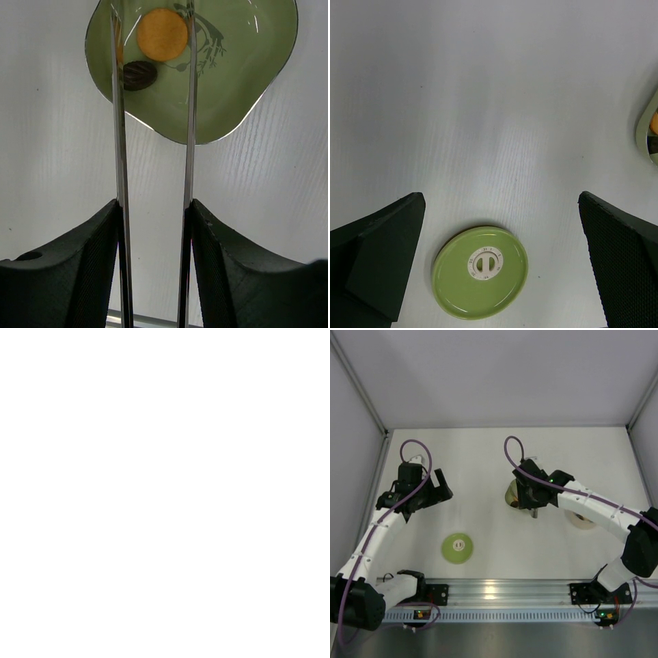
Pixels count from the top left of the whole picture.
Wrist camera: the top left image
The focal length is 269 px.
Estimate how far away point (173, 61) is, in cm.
23.9
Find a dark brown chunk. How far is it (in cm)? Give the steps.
Position in the image: (139, 75)
Edge pixels: (124, 76), (157, 75)
Size in pixels = √((157 - 124)² + (76 - 75)²) = 33 px
Actual size ≈ 2.9 cm
Distance = focal length × actual size / size in pixels = 269 × 2.9 / 33 = 23.6 cm
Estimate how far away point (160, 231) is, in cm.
29.6
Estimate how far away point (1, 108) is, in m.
0.265
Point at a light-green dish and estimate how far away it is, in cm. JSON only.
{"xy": [236, 75], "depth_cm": 23.6}
